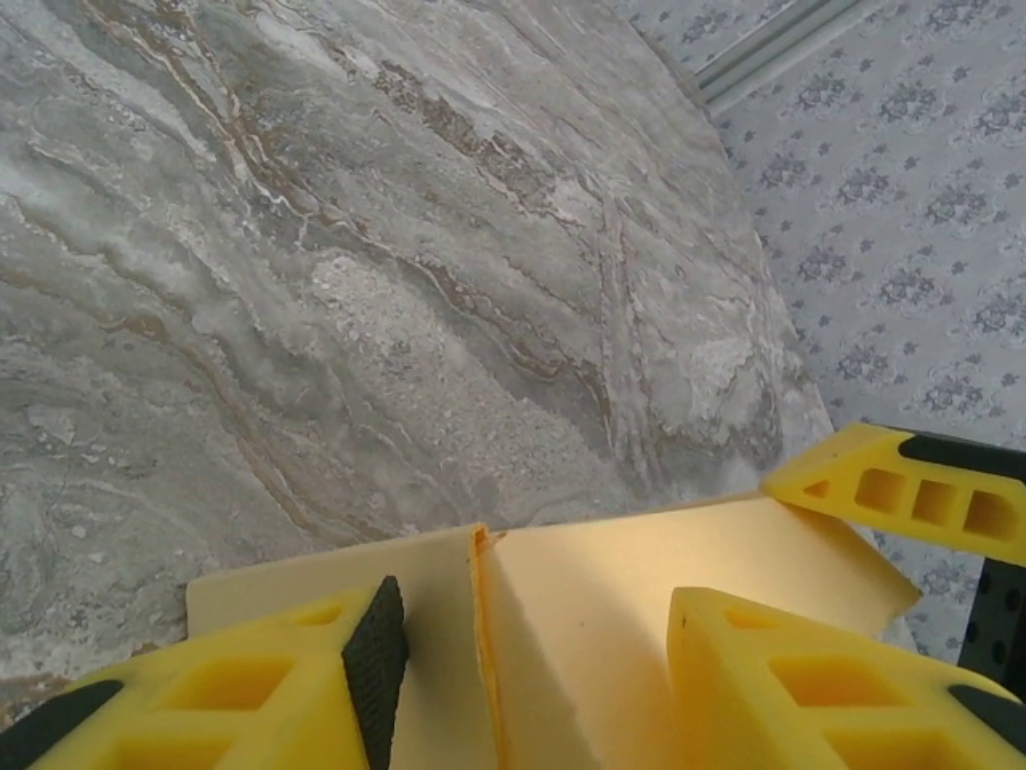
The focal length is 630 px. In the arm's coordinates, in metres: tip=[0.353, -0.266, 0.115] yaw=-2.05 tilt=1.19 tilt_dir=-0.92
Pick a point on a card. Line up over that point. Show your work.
Card: at (642, 595)
Where the gripper would land: (529, 622)
Gap right in the picture: about 0.020 m
Gap up in the picture: about 0.006 m
Picture right, in the arm's axes = (cos(yaw), sin(yaw)) = (cos(-2.05), sin(-2.05)) = (-0.461, -0.887)
Picture up, in the arm's axes = (-sin(yaw), cos(yaw)) = (0.887, -0.461)
Move = gap right * picture right + gap up * picture up = 0.020 * (-0.461, -0.887) + 0.006 * (0.887, -0.461) = (-0.004, -0.021) m
Goal = tip + move = (0.353, -0.266) + (-0.004, -0.021) = (0.349, -0.287) m
Length of the move = sqrt((-0.004)^2 + (-0.021)^2) = 0.021 m
Lined up to begin with (within 0.02 m)? 0.021 >= 0.02, so no
